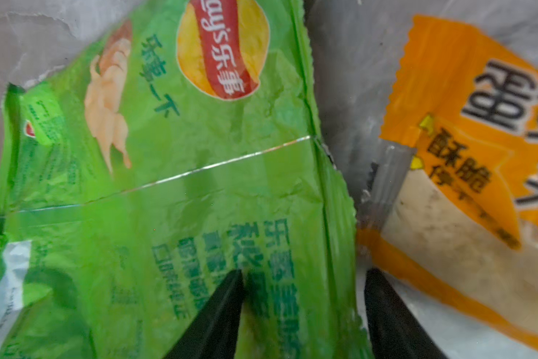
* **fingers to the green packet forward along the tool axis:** 0.024 m
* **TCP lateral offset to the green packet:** 0.055 m to the left
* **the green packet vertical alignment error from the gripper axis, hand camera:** 0.031 m up
